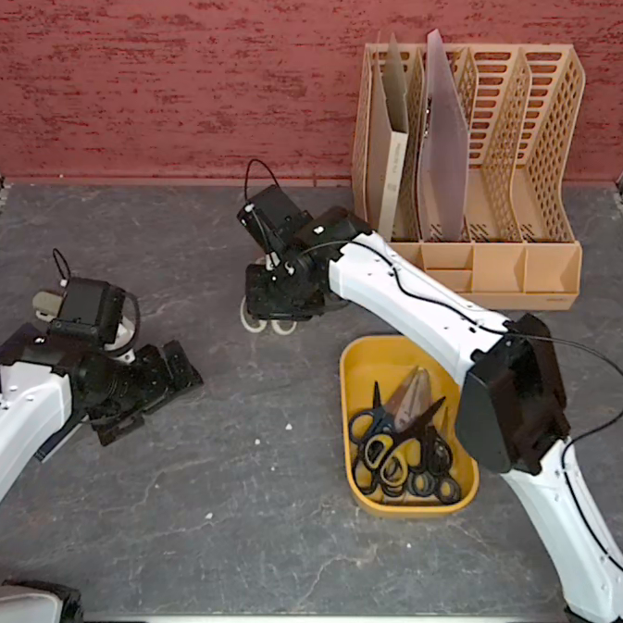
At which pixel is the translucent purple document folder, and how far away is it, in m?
(444, 205), 1.190 m
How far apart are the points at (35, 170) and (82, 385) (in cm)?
74.7
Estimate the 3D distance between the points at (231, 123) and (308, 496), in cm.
63.0
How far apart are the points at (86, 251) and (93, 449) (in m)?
0.355
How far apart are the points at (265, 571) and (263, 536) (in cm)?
4.1
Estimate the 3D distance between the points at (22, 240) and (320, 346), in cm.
55.1
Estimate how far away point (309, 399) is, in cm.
96.4
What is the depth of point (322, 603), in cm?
79.5
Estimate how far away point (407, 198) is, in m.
0.954
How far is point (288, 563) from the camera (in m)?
0.827
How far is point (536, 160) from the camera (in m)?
1.193
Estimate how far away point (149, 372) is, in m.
0.772
